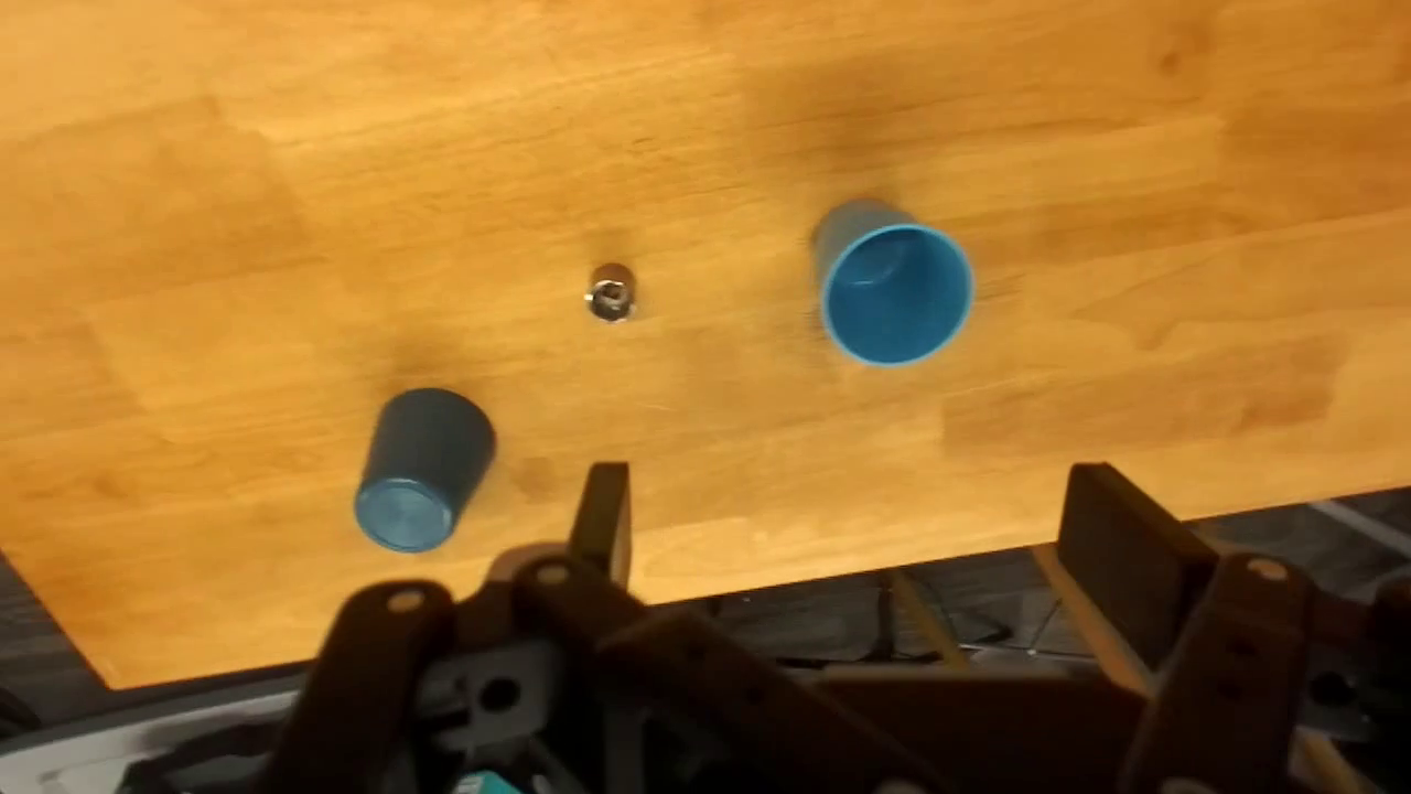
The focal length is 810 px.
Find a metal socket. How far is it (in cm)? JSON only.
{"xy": [610, 296], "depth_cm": 46.4}
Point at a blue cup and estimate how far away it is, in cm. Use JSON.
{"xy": [894, 268], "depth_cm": 46.3}
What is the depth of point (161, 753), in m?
1.308
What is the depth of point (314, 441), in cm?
53.0
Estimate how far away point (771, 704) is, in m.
0.082
